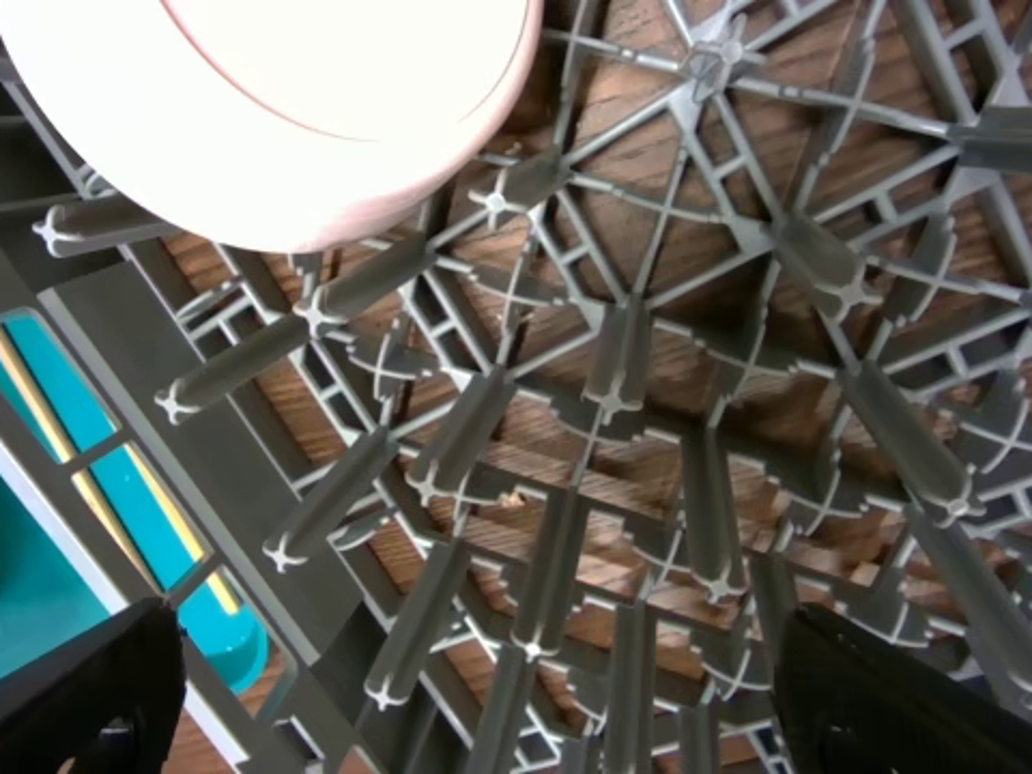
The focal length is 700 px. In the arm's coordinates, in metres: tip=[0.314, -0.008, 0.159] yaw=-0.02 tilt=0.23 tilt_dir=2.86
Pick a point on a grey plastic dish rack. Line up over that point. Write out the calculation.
Grey plastic dish rack: pixel (699, 454)
Where the gripper would land: (581, 328)
Offset right in the picture: about 0.041 m
Offset up in the picture: about -0.034 m
Picture right, in the arm's axes = (cos(yaw), sin(yaw)) = (cos(-0.02), sin(-0.02)) = (1.000, -0.020)
Picture up, in the arm's axes = (-sin(yaw), cos(yaw)) = (0.020, 1.000)
Move = offset right * picture right + offset up * picture up = 0.041 * (1.000, -0.020) + (-0.034) * (0.020, 1.000) = (0.040, -0.035) m
Goal = tip + move = (0.314, -0.008) + (0.040, -0.035) = (0.354, -0.043) m
Length of the move = sqrt(0.040^2 + (-0.035)^2) = 0.053 m
Lined up to begin with (within 0.02 m)? 0.053 >= 0.02, so no
